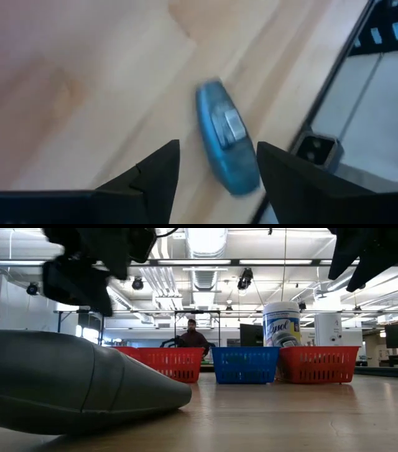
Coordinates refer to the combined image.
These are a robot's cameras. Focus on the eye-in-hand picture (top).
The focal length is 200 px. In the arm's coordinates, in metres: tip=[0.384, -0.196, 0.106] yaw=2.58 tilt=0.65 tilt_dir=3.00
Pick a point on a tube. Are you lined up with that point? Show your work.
Tube: at (227, 140)
Going straight down, the gripper lands at: (157, 127)
Error right in the image ≈ 0.046 m
Error up in the image ≈ -0.010 m
Image right, in the arm's axes = (cos(yaw), sin(yaw)) = (cos(2.58), sin(2.58)) = (-0.846, 0.533)
Image up, in the arm's axes = (-sin(yaw), cos(yaw)) = (-0.533, -0.846)
Move = error right × image right + error up × image up = 0.046 × (-0.846, 0.533) + (-0.010) × (-0.533, -0.846) = (-0.034, 0.033) m
New position = tip + move = (0.384, -0.196) + (-0.034, 0.033) = (0.350, -0.163) m
Distance to move = √((-0.034)² + 0.033²) = 0.047 m
Lined up (within 0.02 m)? 0.047 ≥ 0.02, so no
